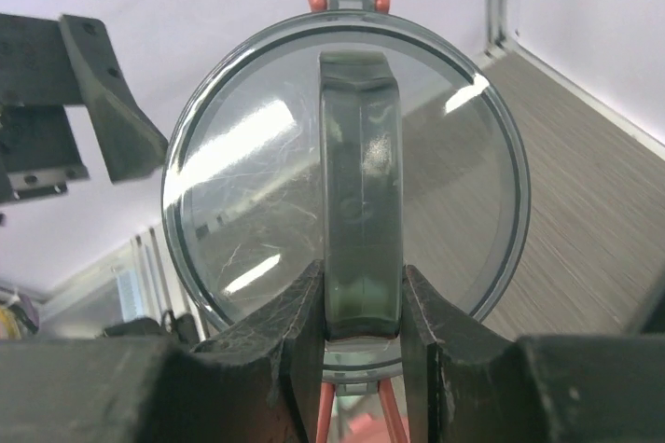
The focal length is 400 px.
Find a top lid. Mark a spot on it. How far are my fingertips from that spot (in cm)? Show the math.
Where the fingertips would meet: pixel (362, 273), depth ~ 14.9 cm
Top lid: pixel (248, 177), depth ~ 15.3 cm
Ahead = object depth - fingertip depth = 15.3 - 14.9 = 0.4 cm
Right of the fingertips ~ -4.4 cm
Down from the fingertips ~ -3.6 cm
Straight-line distance = sqrt(ahead**2 + right**2 + down**2) = sqrt(0.4**2 + (-4.4)**2 + (-3.6)**2) = 5.7 cm
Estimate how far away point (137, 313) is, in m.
0.679
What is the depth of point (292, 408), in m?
0.072
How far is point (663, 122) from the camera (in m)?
0.573
